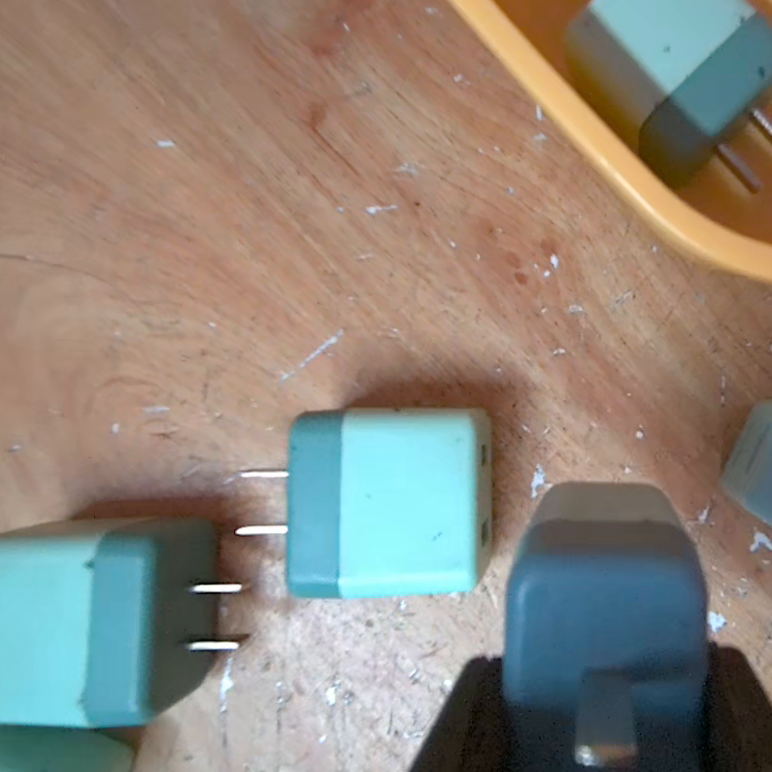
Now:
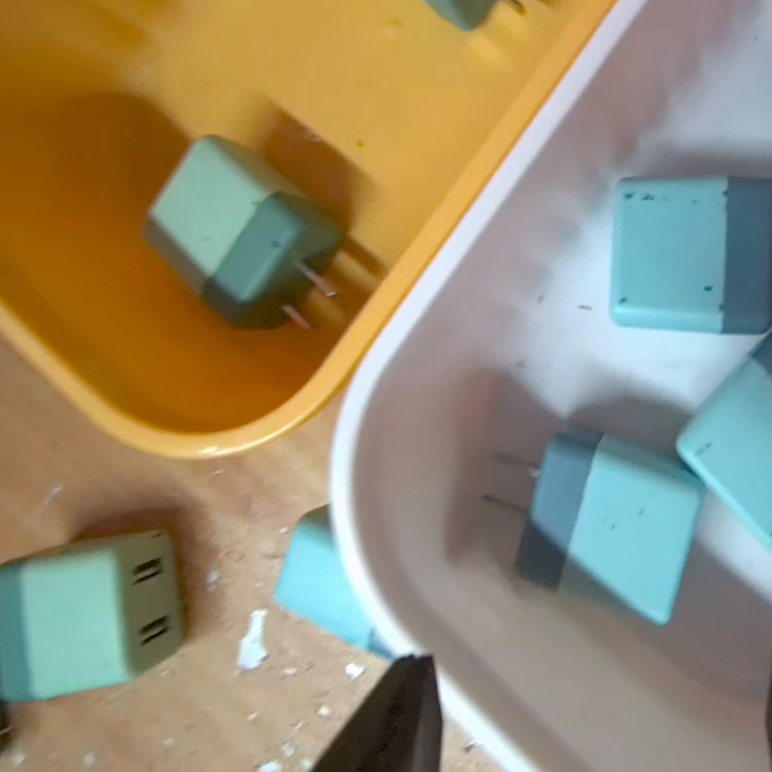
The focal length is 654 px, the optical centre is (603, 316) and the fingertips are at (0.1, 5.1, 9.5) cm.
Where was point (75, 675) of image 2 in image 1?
[399, 573]
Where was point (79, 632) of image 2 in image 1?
[414, 517]
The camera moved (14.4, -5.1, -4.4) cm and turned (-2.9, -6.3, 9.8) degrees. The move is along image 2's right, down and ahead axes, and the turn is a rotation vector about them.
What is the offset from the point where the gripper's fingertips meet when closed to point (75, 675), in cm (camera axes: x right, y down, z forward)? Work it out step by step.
Match in image 1: (399, 573)
Lens distortion: small
With the camera's turn undone = (399, 573) rotated by (2.9, 6.3, -9.8) degrees = (520, 554)
Parallax in x = 520 - 75 = 445 px
Pixels from centre = 520 - 603 = -83 px
Depth = (focal length × move right - pixels from centre × move ahead) / parallax = (654 × 14.4 - (-83) × (-4.4)) / 445 = (9417.6 - 365.2) / 445 = 9052.4 / 445 = 20.3 cm
Right of the camera ≈ -16.4 cm
Down from the camera ≈ 10.4 cm
Offset = (right, down, depth) - fingertips = (-16.4, 10.4, 20.3) - (0.1, 5.1, 9.5) = (-16.5, 5.3, 10.8) cm
Between the fingers? no
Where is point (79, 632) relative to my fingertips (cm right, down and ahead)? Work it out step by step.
Match in image 1: (414, 517)
Lens distortion: small
With the camera's turn undone = (414, 517) rotated by (2.9, 6.3, -9.8) degrees = (524, 499)
Parallax in x = 524 - 79 = 445 px
Pixels from centre = 524 - 603 = -79 px
Depth = (focal length × move right - pixels from centre × move ahead) / parallax = (654 × 14.4 - (-79) × (-4.4)) / 445 = (9417.6 - 347.6) / 445 = 9070 / 445 = 20.4 cm
Right of the camera ≈ -16.4 cm
Down from the camera ≈ 9.3 cm
Offset = (right, down, depth) - fingertips = (-16.4, 9.3, 20.4) - (0.1, 5.1, 9.5) = (-16.5, 4.2, 10.9) cm
Between the fingers? no
